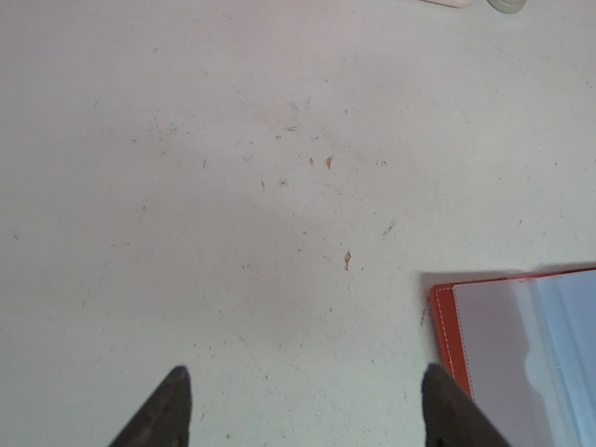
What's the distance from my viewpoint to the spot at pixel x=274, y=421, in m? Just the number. 0.222
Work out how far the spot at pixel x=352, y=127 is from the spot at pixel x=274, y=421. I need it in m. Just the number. 0.179
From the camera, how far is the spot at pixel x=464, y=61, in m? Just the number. 0.295
